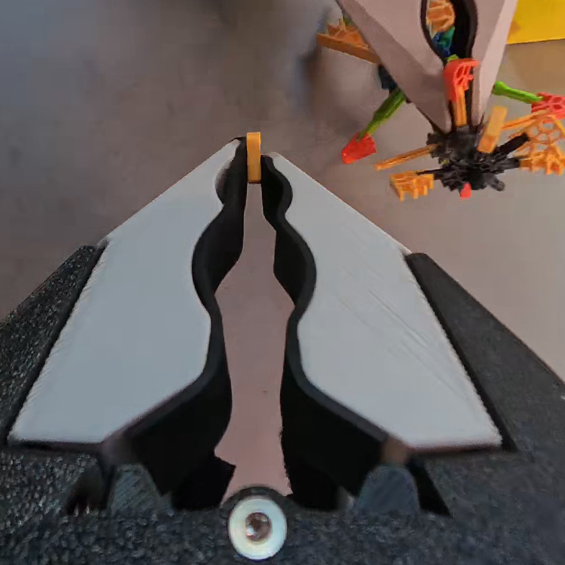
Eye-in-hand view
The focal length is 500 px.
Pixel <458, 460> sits 6.8 centimetres from the camera.
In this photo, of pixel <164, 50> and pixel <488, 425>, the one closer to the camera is pixel <488, 425>.
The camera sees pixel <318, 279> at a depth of 9.1 centimetres.
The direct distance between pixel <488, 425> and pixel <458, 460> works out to 0.7 centimetres.
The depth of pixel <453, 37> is 16.0 centimetres.
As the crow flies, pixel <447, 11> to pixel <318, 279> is 16.3 centimetres.
